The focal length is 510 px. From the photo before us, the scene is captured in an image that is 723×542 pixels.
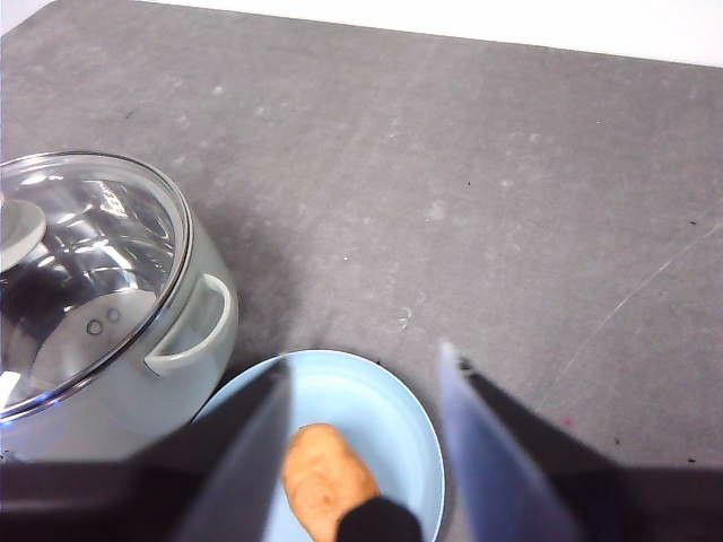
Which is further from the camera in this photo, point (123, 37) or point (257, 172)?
point (123, 37)

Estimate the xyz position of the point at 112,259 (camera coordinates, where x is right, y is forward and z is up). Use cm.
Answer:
(-23.4, 46.4, 0.9)

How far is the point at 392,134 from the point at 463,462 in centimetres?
53.9

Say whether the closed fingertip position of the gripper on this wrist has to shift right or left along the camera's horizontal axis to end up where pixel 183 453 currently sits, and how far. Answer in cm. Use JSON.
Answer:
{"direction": "left", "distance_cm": 2.9}

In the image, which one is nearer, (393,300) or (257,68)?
(393,300)

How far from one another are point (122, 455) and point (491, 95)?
21.86 inches

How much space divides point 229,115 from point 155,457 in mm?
631

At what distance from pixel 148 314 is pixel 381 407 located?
191 mm

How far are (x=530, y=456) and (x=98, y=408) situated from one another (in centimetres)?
30.8

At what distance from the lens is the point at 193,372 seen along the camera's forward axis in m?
0.359

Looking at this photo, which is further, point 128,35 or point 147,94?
point 128,35

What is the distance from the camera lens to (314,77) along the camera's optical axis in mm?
689

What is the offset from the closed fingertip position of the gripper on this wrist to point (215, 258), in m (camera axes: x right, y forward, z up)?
(-0.122, 0.268, 0.035)

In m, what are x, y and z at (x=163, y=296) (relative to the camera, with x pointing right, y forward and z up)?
(-0.134, 0.330, -0.017)

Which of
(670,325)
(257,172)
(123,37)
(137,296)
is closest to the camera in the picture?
(670,325)

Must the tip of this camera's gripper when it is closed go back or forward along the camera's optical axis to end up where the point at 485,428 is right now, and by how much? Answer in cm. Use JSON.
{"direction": "back", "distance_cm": 3.6}

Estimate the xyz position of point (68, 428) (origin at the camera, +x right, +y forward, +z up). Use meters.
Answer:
(-0.184, 0.312, -0.097)

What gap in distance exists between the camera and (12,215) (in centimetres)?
32.7

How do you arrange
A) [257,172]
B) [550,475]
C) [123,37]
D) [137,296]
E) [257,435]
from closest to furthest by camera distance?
[550,475]
[257,435]
[137,296]
[257,172]
[123,37]

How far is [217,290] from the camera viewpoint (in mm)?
359

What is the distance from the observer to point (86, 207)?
1.402 feet

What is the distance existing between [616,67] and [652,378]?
0.435 metres

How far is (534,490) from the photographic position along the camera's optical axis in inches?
3.10

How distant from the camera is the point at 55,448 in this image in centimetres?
32.0

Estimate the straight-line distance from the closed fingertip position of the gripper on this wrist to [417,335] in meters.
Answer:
0.322

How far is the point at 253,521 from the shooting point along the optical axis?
9.8 centimetres

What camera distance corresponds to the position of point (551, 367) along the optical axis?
42.4 centimetres
